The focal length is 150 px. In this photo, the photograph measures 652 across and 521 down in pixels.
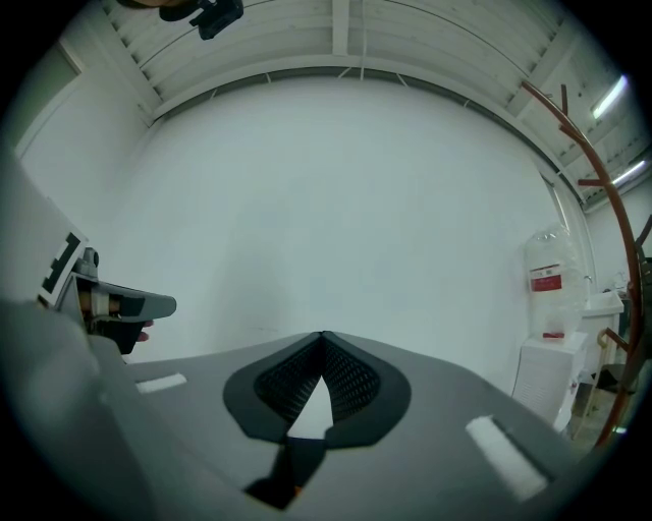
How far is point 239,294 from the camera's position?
421 millimetres

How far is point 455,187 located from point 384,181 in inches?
13.19

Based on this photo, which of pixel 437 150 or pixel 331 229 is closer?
pixel 331 229

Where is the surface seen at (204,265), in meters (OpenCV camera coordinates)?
(-0.409, 0.028, 0.447)

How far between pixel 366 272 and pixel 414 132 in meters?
0.76

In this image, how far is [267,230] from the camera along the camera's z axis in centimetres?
46.9

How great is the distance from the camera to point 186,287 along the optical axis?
0.43m

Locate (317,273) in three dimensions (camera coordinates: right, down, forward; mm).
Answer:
(-21, 47, 432)

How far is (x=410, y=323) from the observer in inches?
15.38

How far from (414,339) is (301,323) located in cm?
32.8

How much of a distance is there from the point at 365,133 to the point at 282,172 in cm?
41.9

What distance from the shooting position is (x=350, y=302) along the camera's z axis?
41.0cm

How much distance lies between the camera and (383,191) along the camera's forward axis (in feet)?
1.62

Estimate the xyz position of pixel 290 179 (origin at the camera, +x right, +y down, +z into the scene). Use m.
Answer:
(-0.122, -0.279, 0.517)

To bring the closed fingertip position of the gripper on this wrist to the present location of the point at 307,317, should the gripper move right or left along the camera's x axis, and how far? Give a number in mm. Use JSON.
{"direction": "left", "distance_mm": 41}

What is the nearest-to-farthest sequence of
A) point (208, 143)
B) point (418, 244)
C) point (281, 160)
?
point (418, 244) → point (281, 160) → point (208, 143)

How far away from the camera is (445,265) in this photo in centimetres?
42.7

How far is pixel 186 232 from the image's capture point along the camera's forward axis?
482 millimetres

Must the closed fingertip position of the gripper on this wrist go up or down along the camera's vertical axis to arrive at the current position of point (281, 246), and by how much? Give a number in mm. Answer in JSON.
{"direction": "up", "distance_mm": 83}

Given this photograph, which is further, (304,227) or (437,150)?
(437,150)

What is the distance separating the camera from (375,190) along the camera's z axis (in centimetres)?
49.5

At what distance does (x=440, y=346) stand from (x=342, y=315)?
1.076 ft

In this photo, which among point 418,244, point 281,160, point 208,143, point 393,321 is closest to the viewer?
point 393,321

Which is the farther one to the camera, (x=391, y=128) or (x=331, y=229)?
(x=391, y=128)

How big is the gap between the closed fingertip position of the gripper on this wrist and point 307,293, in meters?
0.32

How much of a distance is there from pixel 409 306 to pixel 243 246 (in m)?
0.53

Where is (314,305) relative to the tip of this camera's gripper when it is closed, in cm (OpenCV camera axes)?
(-2.2, 8.1, 30.4)
